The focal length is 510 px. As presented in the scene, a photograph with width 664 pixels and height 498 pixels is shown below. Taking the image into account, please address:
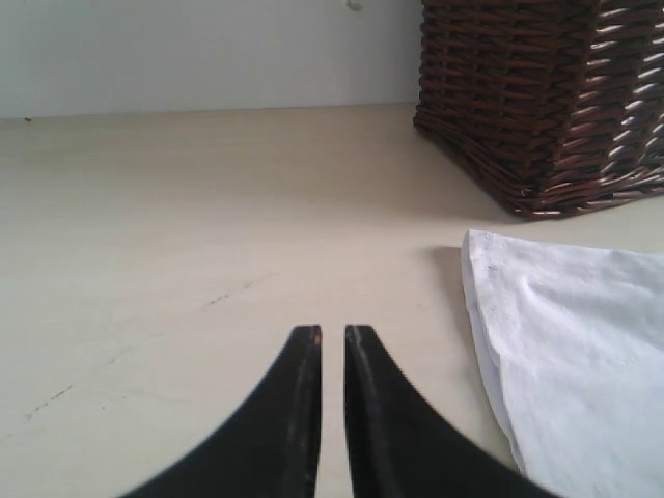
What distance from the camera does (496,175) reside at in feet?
1.577

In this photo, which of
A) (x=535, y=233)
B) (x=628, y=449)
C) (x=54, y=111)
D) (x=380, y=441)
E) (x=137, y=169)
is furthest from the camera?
(x=54, y=111)

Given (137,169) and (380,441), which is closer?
(380,441)

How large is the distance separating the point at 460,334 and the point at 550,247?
0.415ft

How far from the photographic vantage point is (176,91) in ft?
2.151

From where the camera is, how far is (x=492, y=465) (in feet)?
0.214

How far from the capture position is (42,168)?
54.3 centimetres

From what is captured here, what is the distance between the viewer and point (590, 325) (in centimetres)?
34.8

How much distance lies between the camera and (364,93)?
2.253 feet

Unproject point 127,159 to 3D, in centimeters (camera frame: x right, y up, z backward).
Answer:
(-22.2, 7.3, -56.2)

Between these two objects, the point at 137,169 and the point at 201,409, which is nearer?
the point at 201,409

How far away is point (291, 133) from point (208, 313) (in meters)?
0.310

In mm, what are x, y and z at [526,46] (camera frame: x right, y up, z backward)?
(154, 141, -404)

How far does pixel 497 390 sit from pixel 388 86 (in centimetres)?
47.0

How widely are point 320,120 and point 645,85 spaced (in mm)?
360

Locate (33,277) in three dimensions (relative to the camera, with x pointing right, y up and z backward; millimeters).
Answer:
(-230, -40, -400)

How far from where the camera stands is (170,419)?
29.8 cm

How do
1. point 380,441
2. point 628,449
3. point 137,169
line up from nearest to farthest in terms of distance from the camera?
1. point 380,441
2. point 628,449
3. point 137,169

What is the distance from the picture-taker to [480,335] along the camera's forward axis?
35.0 centimetres

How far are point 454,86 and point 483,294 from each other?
0.232m

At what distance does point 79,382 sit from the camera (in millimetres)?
319

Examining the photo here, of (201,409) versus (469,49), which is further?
(469,49)

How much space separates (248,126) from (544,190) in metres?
0.357
